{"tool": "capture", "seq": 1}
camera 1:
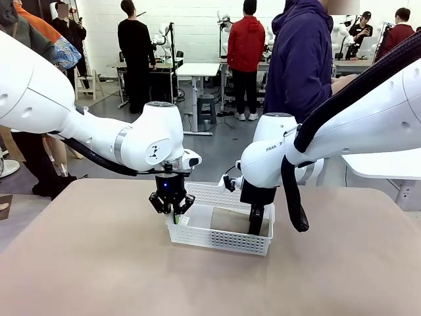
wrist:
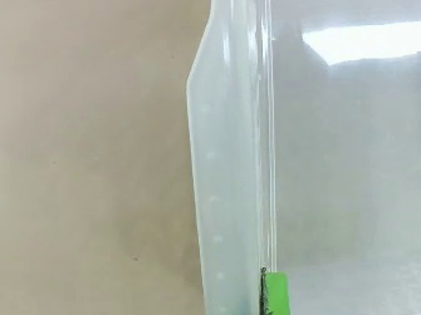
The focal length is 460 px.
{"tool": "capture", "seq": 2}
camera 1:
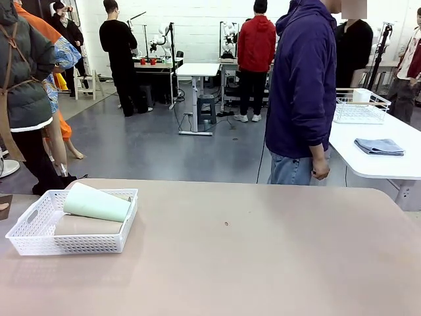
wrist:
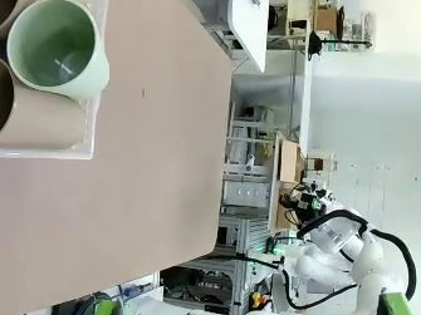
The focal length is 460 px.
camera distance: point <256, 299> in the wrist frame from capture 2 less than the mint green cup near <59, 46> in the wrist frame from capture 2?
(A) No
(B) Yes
(A) No
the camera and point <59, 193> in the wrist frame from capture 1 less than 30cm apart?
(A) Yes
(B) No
(A) Yes
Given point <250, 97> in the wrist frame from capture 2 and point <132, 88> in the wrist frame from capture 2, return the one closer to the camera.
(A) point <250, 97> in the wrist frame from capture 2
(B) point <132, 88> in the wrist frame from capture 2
(B) point <132, 88> in the wrist frame from capture 2
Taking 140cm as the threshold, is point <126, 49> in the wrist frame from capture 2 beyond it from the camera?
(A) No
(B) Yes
(A) No
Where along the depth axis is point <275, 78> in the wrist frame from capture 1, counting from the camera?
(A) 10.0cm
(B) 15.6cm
(B) 15.6cm
